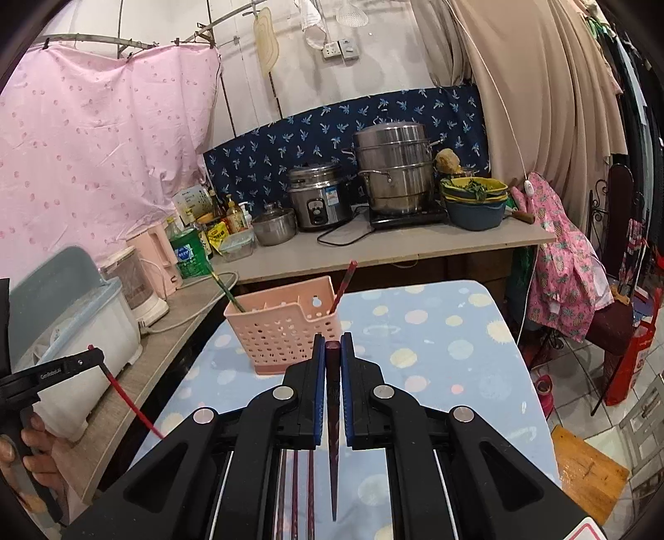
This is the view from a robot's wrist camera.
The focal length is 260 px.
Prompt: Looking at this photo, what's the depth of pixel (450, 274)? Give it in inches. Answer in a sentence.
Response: The camera is 32.8 inches from pixel (450, 274).

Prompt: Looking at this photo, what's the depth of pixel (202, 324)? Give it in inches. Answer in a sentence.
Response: The camera is 26.1 inches from pixel (202, 324).

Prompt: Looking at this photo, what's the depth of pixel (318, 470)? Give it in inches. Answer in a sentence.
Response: The camera is 10.8 inches from pixel (318, 470).

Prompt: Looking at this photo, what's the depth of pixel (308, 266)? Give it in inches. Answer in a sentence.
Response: The camera is 30.1 inches from pixel (308, 266).

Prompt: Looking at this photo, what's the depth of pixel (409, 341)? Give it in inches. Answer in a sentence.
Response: The camera is 17.8 inches from pixel (409, 341).

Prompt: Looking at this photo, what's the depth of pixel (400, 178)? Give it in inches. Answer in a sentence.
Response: The camera is 31.0 inches from pixel (400, 178).

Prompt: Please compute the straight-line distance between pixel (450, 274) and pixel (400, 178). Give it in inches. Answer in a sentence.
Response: That's roughly 14.6 inches.

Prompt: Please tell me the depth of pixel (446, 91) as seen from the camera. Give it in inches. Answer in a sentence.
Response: It's roughly 33.7 inches from the lens.

